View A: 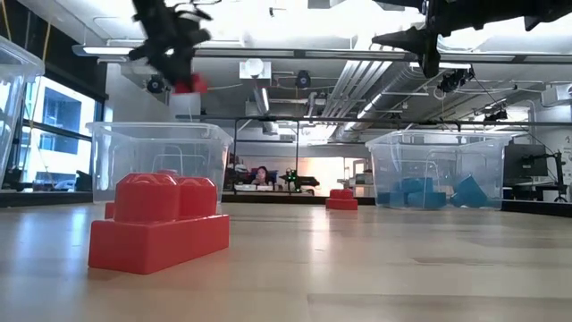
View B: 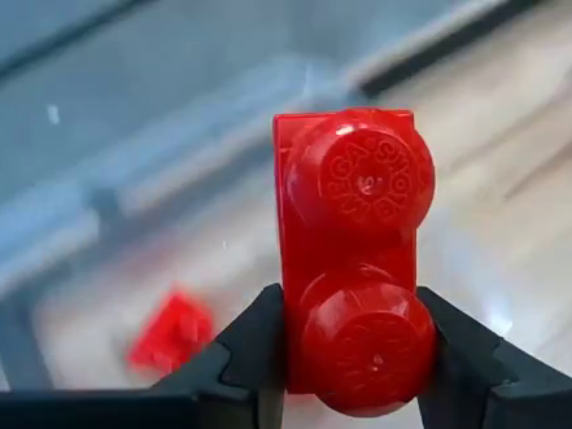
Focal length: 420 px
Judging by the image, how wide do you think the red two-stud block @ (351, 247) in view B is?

1.1 inches

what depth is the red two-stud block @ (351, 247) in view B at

3.5 inches

